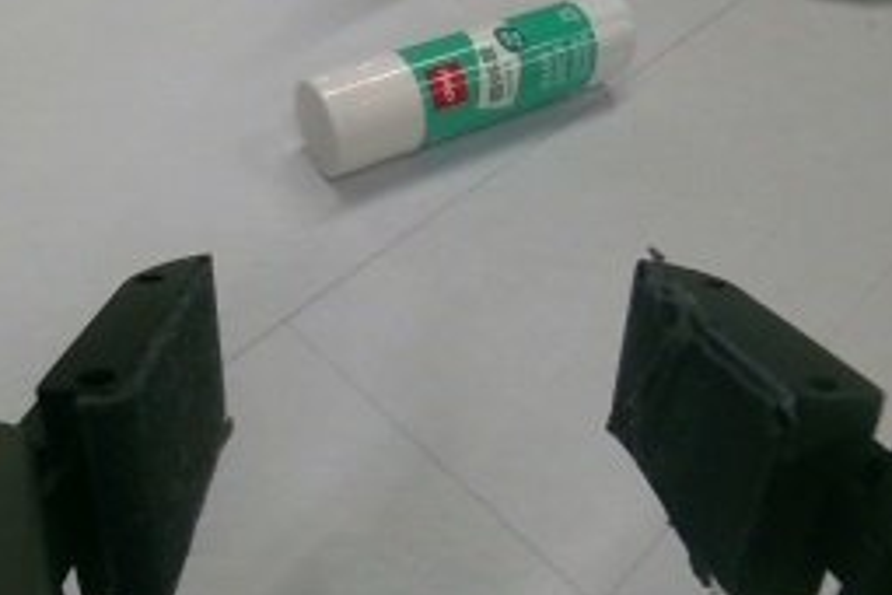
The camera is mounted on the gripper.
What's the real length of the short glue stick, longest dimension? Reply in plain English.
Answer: It's about 3.9 in long.
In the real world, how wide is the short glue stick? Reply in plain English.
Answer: Roughly 0.9 in.
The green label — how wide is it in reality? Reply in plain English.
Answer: Something like 0.9 in.
